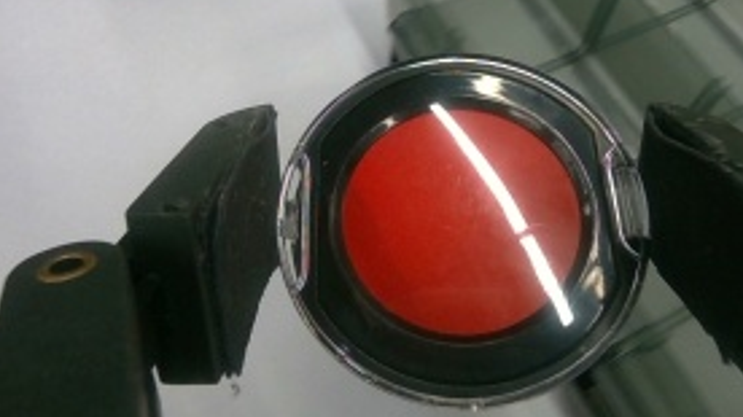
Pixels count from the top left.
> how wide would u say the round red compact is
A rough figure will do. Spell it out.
Fifty-three millimetres
